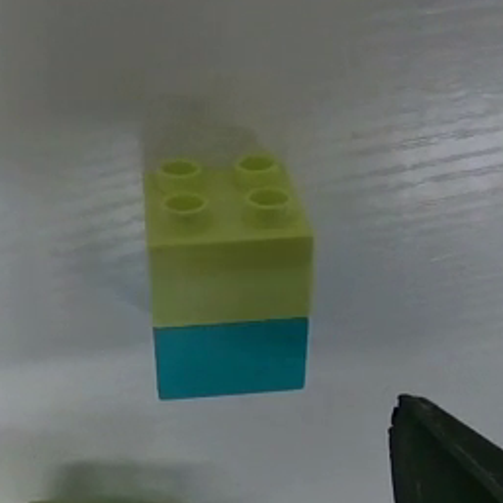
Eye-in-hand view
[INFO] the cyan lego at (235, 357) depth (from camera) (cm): 16
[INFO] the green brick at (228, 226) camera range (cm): 15
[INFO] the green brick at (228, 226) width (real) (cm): 3
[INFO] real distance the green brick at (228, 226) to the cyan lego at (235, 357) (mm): 28
